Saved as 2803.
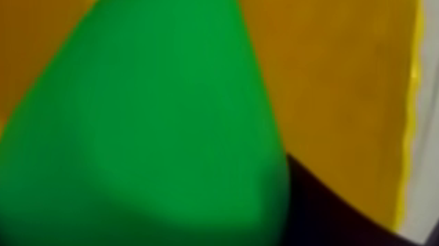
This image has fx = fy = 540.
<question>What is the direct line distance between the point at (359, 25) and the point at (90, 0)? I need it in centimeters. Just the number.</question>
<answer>12.4</answer>
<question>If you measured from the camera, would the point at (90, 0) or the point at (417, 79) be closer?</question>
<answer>point at (417, 79)</answer>
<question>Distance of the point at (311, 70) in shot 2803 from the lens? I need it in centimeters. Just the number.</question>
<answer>20.8</answer>
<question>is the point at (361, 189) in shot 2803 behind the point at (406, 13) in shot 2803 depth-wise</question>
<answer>yep</answer>
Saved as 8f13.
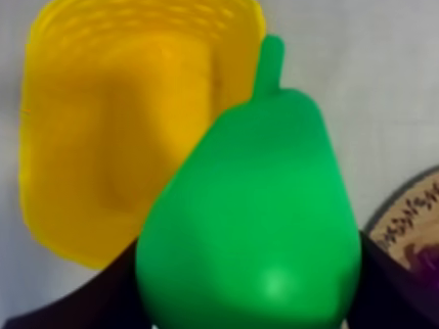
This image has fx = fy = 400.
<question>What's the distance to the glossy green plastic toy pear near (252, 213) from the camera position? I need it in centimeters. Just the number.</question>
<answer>9.6</answer>
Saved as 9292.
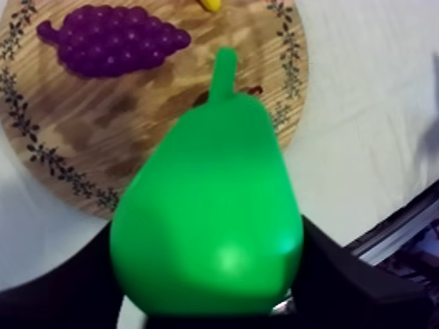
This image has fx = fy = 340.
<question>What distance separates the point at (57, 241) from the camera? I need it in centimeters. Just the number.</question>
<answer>32.6</answer>
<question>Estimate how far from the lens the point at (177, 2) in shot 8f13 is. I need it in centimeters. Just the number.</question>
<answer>32.4</answer>
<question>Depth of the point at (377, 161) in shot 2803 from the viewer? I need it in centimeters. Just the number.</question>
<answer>17.6</answer>
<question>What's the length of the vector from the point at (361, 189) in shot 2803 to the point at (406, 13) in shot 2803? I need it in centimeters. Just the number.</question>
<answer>6.2</answer>
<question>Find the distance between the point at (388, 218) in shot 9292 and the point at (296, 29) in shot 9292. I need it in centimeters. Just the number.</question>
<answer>29.7</answer>
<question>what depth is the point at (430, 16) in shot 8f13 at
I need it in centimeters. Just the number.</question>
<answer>40.3</answer>
